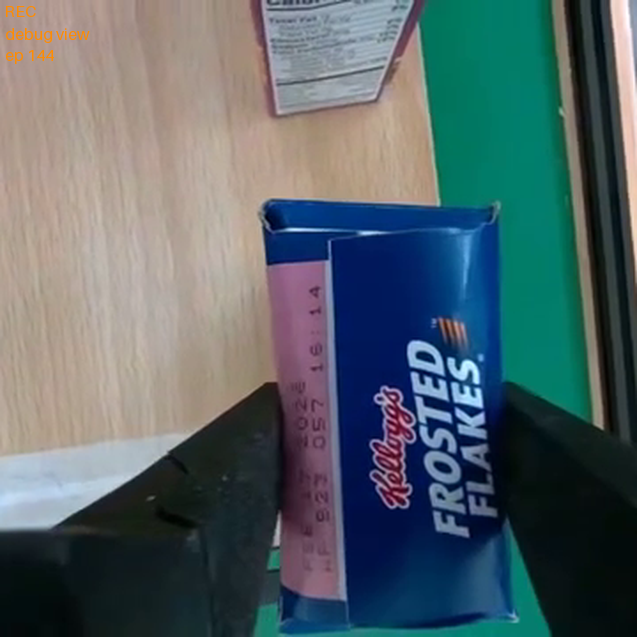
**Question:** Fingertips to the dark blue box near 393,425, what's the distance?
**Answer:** Roughly 1.9 centimeters.

